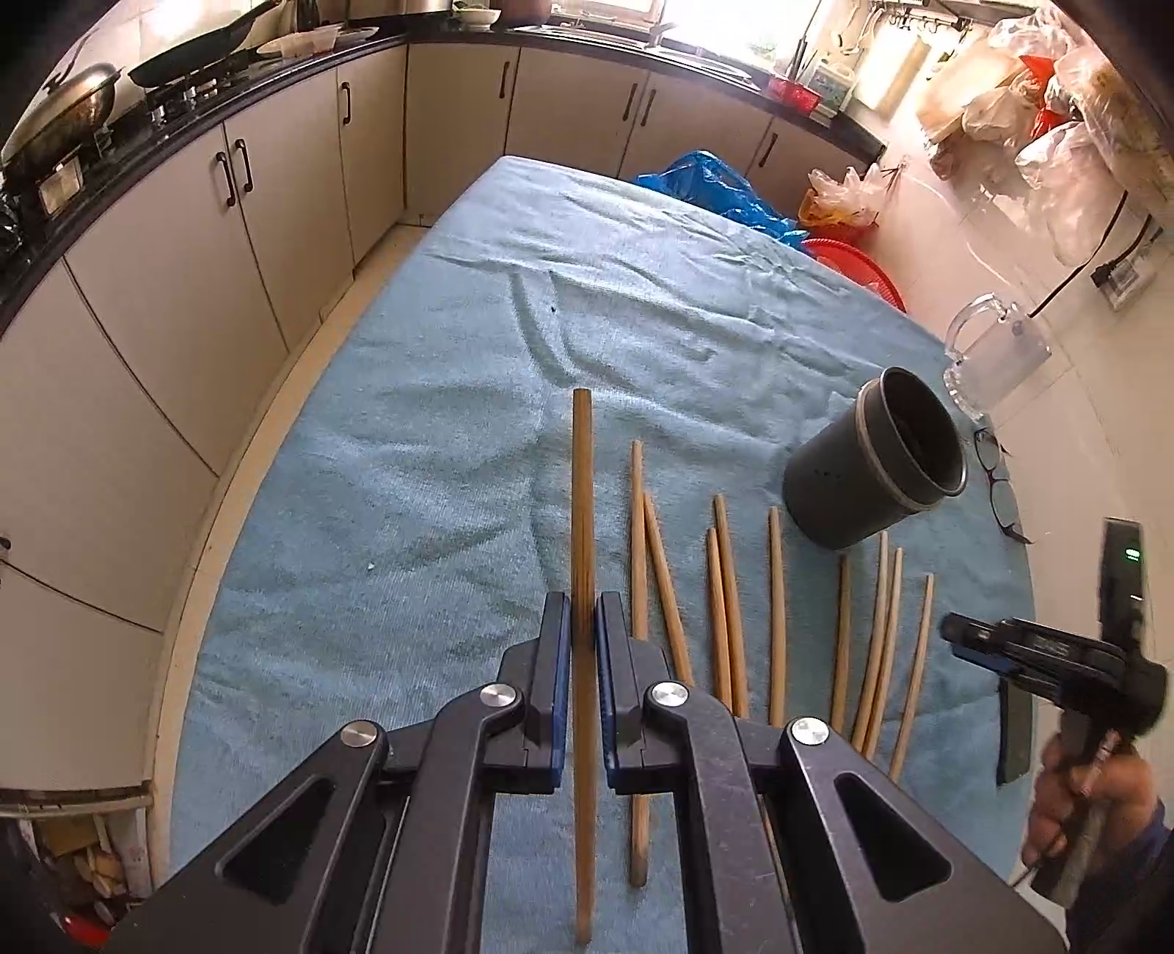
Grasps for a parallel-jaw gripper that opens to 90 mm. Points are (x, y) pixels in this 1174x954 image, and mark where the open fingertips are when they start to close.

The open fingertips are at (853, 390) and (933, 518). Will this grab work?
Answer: Yes

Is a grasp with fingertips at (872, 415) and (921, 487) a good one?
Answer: No

